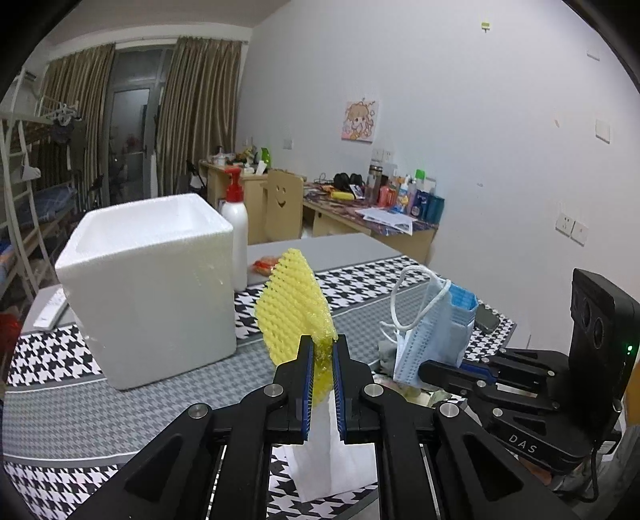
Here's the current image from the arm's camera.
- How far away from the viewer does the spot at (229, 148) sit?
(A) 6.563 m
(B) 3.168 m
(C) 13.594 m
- B
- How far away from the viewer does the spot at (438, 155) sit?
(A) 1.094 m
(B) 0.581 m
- A
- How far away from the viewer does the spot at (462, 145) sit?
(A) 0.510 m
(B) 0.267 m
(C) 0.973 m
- C
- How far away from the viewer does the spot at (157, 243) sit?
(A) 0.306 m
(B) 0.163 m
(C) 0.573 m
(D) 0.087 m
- B
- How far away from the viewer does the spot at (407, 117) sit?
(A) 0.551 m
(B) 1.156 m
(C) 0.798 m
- B
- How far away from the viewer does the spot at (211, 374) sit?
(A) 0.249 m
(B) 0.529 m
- A
